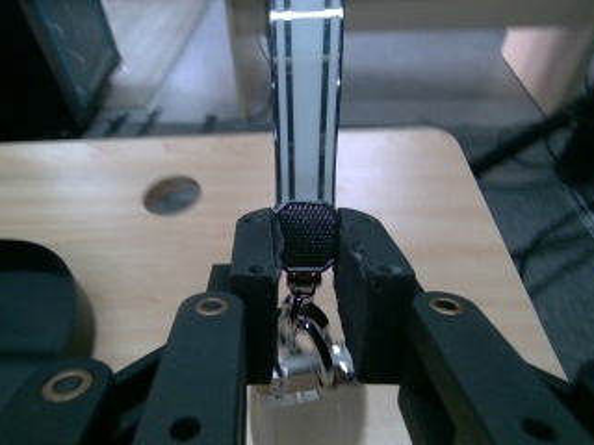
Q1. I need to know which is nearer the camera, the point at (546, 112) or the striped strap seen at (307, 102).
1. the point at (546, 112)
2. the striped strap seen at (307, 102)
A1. 2

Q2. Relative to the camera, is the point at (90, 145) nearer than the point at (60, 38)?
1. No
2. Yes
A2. 2

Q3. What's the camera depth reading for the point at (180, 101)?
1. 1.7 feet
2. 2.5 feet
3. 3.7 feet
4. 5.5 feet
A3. 4

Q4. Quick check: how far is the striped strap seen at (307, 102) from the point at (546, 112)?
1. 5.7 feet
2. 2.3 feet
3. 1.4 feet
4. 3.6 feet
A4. 1

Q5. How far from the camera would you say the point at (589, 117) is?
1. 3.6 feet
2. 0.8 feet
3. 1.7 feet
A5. 1

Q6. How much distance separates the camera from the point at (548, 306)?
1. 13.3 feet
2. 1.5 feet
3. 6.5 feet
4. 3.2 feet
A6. 4

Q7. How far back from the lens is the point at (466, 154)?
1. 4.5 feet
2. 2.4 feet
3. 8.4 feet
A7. 1

